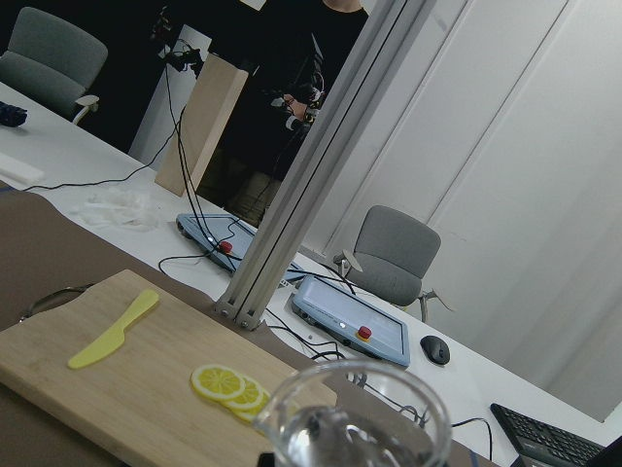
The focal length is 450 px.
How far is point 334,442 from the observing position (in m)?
0.159

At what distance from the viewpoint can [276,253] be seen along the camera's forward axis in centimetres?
61.4

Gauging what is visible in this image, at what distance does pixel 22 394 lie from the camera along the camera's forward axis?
1.276ft

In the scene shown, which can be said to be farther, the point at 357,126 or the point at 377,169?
the point at 377,169

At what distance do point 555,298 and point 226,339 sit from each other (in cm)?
242.7

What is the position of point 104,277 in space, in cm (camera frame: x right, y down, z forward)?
(-27.8, 6.1, 60.2)

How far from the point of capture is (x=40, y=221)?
0.645m

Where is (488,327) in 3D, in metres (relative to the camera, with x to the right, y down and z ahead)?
(1.020, 0.553, 2.604)

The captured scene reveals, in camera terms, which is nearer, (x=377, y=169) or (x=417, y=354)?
(x=417, y=354)

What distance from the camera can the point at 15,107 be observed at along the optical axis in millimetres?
1126

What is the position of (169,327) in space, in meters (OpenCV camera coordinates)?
(-0.174, 0.116, 0.547)

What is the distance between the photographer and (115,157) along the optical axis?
51.67 inches

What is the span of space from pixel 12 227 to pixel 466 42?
224.1 centimetres

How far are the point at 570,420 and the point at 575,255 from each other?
1.437 metres

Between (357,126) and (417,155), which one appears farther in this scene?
(417,155)

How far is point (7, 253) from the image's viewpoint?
550 millimetres

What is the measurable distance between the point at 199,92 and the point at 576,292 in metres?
2.222

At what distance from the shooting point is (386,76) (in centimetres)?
54.3

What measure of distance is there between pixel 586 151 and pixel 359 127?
2234 millimetres

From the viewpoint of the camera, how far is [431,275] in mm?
2594

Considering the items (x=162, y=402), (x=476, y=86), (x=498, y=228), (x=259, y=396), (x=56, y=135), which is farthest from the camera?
(x=498, y=228)

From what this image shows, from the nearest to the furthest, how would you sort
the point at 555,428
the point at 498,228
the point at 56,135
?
the point at 555,428 → the point at 56,135 → the point at 498,228

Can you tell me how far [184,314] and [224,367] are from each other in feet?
0.336
